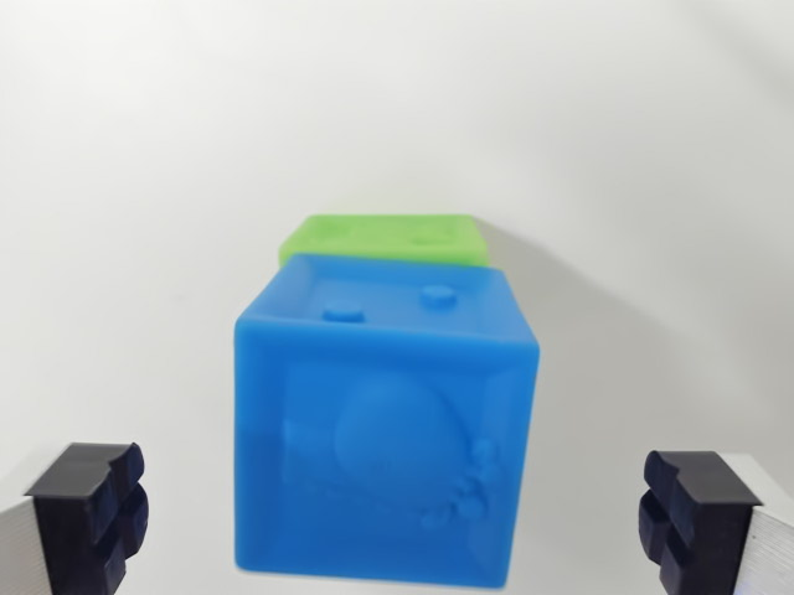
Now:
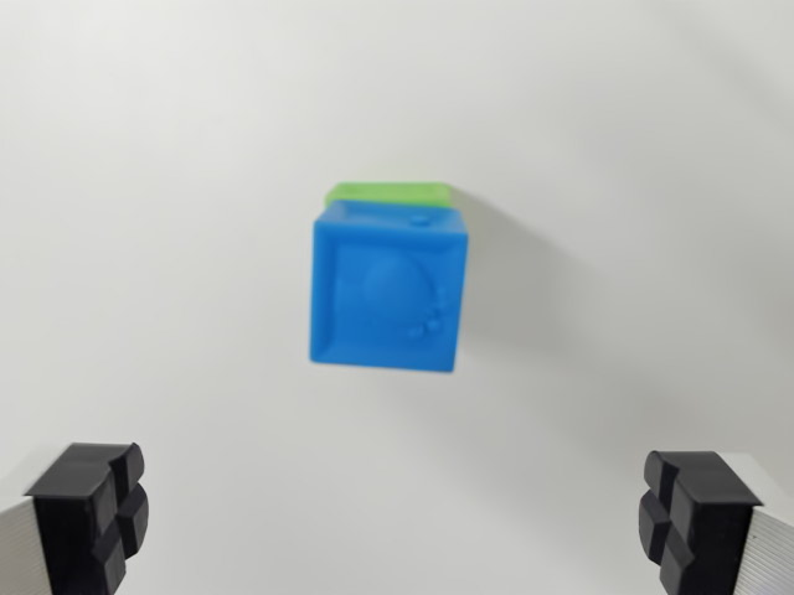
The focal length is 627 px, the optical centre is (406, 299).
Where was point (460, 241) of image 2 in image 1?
[525, 354]
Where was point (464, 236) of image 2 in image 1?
[531, 345]
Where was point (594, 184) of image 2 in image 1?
[702, 218]
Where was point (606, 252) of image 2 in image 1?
[714, 319]
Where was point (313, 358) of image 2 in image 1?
[240, 565]
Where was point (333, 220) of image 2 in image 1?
[274, 310]
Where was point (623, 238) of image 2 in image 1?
[742, 299]
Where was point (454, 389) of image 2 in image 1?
hidden
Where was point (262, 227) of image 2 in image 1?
[194, 283]
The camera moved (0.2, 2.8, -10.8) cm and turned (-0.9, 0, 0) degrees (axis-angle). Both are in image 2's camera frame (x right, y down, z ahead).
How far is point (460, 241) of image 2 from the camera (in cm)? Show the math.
In image 1: (525, 354)
Lens distortion: small
Corrected for the turn = (525, 354) rotated by (0.9, 0, 0) degrees = (525, 344)
Parallax in y = 344 − 241 = 103 px
Pixels from centre = 344 − 299 = 45 px
Depth = (focal length × move down − pixels from centre × move ahead) ÷ parallax = (627 × 2.8 − 45 × (-10.8)) ÷ 103 = (1755.6 − (-486)) ÷ 103 = 2241.6 ÷ 103 = 21.8 cm
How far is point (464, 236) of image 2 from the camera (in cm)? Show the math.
In image 1: (531, 345)
Lens distortion: small
Corrected for the turn = (531, 345) rotated by (0.9, 0, 0) degrees = (531, 335)
Parallax in y = 335 − 236 = 99 px
Pixels from centre = 335 − 299 = 36 px
Depth = (focal length × move down − pixels from centre × move ahead) ÷ parallax = (627 × 2.8 − 36 × (-10.8)) ÷ 99 = (1755.6 − (-388.8)) ÷ 99 = 2144.4 ÷ 99 = 21.7 cm
